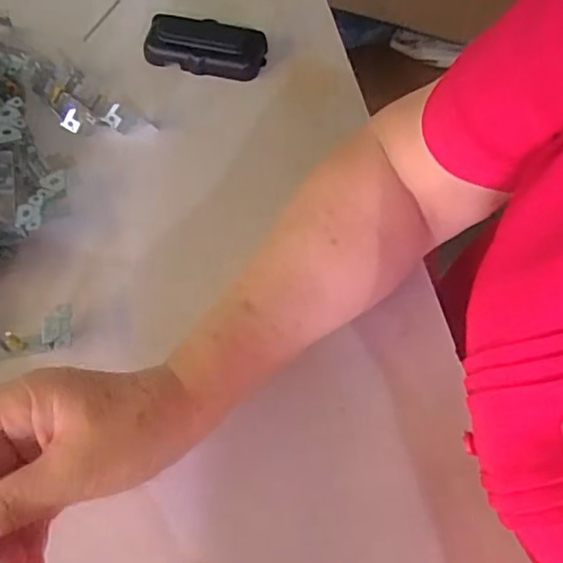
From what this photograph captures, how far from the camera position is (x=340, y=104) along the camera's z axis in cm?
50.8

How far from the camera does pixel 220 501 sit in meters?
0.373

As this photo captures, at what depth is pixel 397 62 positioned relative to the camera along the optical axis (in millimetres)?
1091

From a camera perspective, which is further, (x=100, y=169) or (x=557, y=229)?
(x=100, y=169)

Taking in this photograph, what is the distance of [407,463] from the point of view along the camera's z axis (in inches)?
15.07

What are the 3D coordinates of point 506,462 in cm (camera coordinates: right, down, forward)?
(10.4, 8.4, 28.6)

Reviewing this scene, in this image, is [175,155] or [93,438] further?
[175,155]

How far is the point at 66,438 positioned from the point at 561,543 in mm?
226

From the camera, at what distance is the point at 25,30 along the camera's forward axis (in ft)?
1.690

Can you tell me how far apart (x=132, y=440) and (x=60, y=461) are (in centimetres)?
3.5

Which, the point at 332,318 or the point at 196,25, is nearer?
the point at 332,318

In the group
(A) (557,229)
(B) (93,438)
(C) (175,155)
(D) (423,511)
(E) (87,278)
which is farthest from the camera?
(C) (175,155)

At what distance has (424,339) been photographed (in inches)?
16.45

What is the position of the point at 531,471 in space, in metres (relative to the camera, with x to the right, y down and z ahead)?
(0.110, 0.084, 0.273)

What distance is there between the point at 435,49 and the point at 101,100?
2.383ft

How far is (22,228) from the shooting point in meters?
0.407

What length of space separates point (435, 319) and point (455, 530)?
0.134 metres

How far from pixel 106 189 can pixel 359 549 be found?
1.025ft

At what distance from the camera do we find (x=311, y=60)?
527 millimetres

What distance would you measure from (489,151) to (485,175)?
0.055ft

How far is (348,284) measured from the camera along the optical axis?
1.227 feet

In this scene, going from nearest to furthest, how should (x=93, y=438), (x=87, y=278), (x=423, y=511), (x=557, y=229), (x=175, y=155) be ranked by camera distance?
(x=557, y=229), (x=93, y=438), (x=423, y=511), (x=87, y=278), (x=175, y=155)

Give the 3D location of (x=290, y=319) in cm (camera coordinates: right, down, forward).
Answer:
(0.5, 2.2, 35.4)
